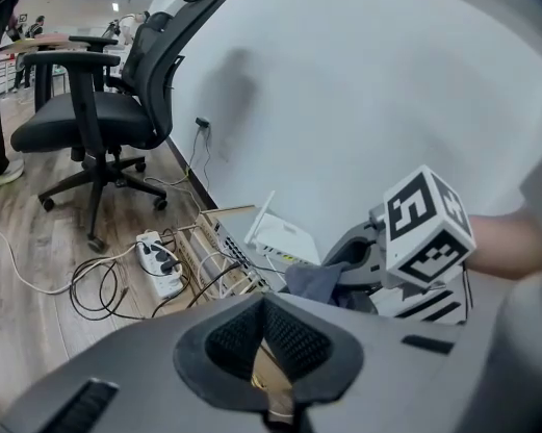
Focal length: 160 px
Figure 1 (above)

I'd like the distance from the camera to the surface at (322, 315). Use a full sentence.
By my estimate, the surface at (322, 315) is 7.6 cm from the camera.
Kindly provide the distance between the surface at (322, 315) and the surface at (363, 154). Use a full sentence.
As the crow flies, the surface at (322, 315) to the surface at (363, 154) is 44.4 cm.
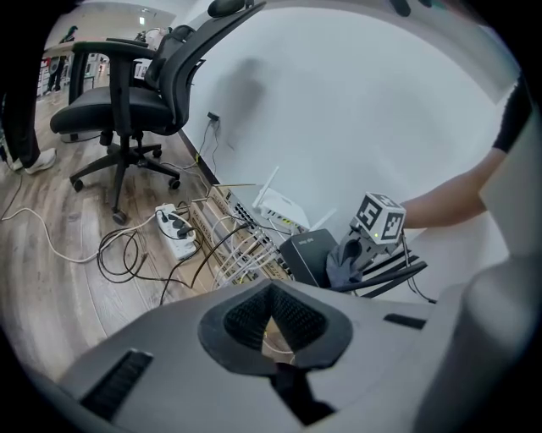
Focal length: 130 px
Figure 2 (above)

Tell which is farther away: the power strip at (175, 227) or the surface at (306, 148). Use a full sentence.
Of the two, the power strip at (175, 227) and the surface at (306, 148), the farther is the surface at (306, 148).
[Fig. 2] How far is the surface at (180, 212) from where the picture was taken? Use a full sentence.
The surface at (180, 212) lies at roughly 47.3 cm from the camera.
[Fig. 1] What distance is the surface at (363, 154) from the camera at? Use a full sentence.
The estimated depth of the surface at (363, 154) from the camera is 38.5 cm.
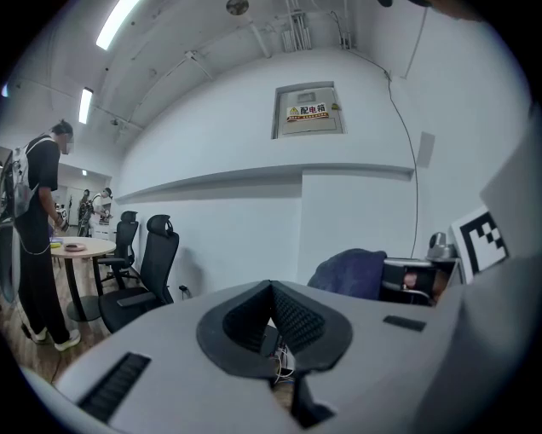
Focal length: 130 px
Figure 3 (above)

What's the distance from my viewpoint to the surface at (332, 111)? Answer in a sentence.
The distance from the camera to the surface at (332, 111) comes out to 67.5 cm.
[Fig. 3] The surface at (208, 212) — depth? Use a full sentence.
Relative to the camera, the surface at (208, 212) sits at a depth of 108.4 cm.
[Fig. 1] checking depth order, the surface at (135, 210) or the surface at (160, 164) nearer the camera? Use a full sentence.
Between the surface at (135, 210) and the surface at (160, 164), the one more in the foreground is the surface at (135, 210).
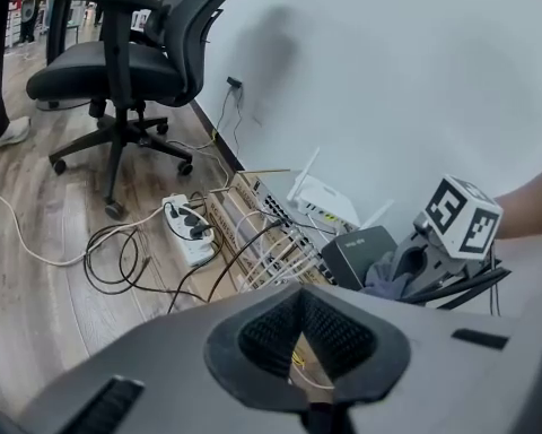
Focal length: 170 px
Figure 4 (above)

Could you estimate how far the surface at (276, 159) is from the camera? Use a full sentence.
Measured from the camera, the surface at (276, 159) is 70.5 cm away.
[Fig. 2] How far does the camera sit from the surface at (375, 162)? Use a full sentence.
Relative to the camera, the surface at (375, 162) sits at a depth of 34.2 cm.
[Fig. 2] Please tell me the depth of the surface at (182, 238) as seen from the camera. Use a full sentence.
From the lens, the surface at (182, 238) is about 39.8 cm away.
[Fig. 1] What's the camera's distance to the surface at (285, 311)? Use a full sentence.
The image puts the surface at (285, 311) at a depth of 8.2 cm.
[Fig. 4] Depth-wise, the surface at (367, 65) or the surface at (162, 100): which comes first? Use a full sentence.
Comparing the surface at (367, 65) with the surface at (162, 100), the nearer to the camera is the surface at (367, 65).
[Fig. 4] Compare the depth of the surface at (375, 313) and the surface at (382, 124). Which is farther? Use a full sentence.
For the surface at (375, 313) versus the surface at (382, 124), the deeper object is the surface at (382, 124).
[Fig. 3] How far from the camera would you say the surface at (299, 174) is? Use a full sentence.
From the lens, the surface at (299, 174) is about 80.4 cm away.
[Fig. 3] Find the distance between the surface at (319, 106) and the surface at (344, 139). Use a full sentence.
Measured in 3D, the distance from the surface at (319, 106) to the surface at (344, 139) is 35.3 cm.
